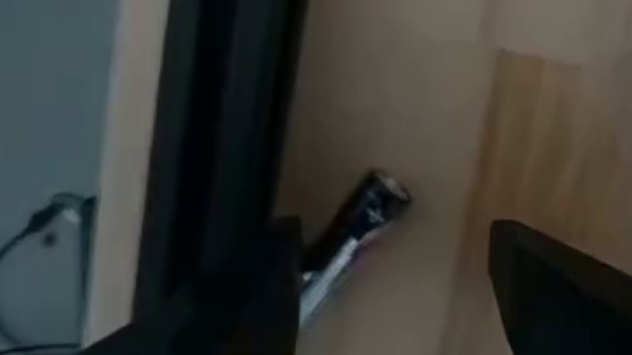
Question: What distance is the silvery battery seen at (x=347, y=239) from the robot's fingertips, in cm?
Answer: It's 1.0 cm.

